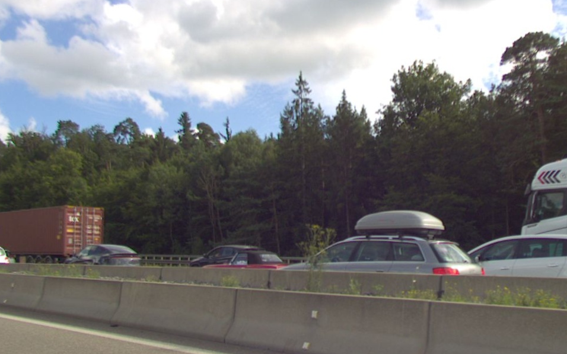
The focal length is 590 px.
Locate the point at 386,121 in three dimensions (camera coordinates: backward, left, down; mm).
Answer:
(-65149, -11443, -5950)

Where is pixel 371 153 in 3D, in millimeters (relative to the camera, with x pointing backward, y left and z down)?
(-69644, -10418, -2632)

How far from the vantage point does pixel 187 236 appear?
80.5 meters

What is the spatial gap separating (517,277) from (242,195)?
62577mm

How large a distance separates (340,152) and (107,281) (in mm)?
50619

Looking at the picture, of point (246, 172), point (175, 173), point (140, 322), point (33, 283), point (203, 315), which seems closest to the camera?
point (203, 315)

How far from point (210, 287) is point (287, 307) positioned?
10.2 ft

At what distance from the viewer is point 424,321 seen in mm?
6590

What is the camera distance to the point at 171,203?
76.9 m

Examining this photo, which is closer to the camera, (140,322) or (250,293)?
(250,293)

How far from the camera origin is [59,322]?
11933mm

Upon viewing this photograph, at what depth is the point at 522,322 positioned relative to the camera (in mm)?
5711

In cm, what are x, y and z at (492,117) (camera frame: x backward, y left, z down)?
(-5652, -2020, -557)

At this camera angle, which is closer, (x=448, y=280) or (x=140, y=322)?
(x=448, y=280)

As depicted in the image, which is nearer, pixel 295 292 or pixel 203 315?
pixel 295 292

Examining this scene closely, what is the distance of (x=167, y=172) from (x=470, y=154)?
43041mm

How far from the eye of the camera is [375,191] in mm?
69687

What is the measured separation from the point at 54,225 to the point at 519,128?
121 ft

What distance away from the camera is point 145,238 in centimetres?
7985

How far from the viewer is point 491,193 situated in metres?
53.6

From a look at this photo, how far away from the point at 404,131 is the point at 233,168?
28.7m

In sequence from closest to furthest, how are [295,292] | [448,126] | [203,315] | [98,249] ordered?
[295,292] → [203,315] → [98,249] → [448,126]

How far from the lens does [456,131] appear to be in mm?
53345
